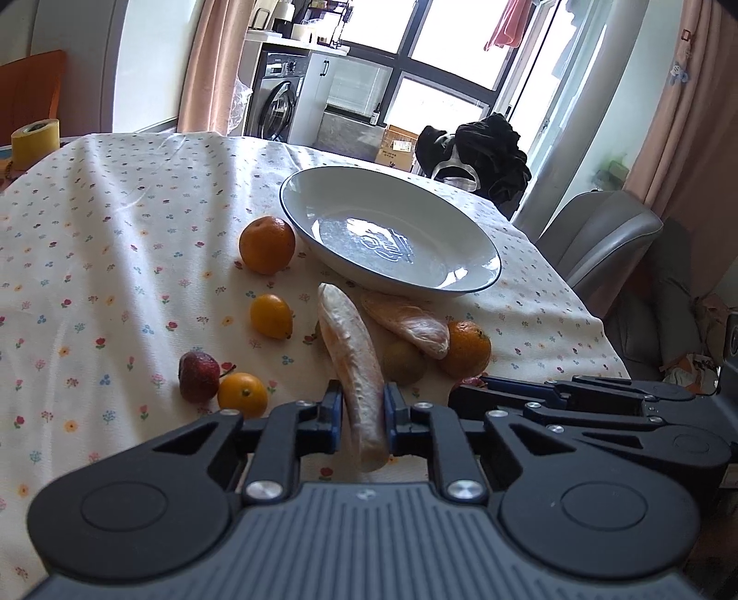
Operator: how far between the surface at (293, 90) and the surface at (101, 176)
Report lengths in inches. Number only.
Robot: 71.5
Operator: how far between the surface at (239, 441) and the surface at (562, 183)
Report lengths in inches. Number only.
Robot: 54.7
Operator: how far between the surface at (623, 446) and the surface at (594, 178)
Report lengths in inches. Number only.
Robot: 54.8
